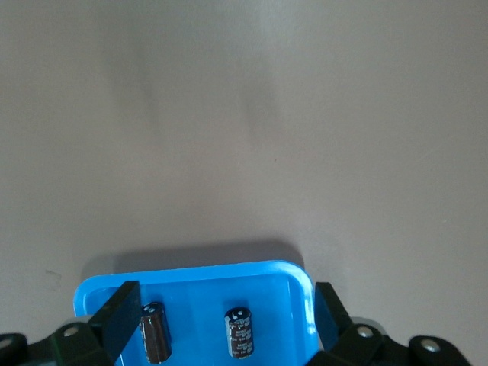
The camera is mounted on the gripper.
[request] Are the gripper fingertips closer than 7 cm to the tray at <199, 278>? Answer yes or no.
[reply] No
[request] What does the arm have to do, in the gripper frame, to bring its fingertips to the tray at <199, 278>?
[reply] 4.0 cm left / 4.8 cm down / 14.3 cm forward
